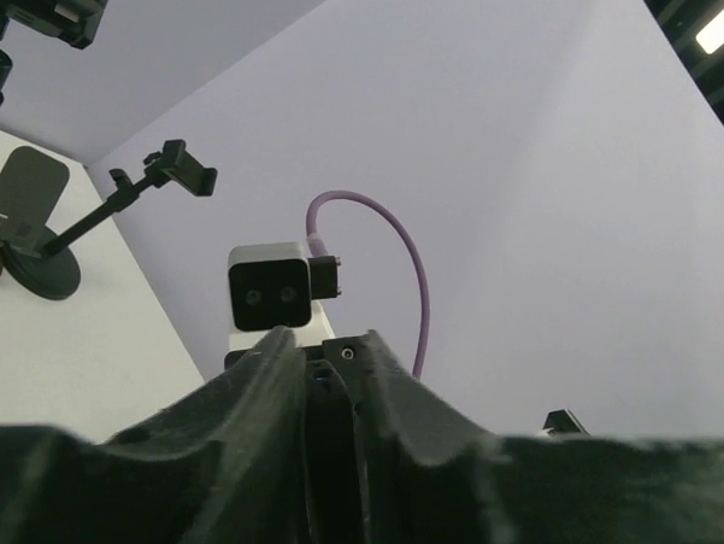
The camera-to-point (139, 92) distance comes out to thirty-two inches.
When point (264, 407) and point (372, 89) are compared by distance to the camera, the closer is point (264, 407).
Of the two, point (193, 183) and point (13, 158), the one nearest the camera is point (13, 158).
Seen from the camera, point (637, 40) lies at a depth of thirty-four inches.
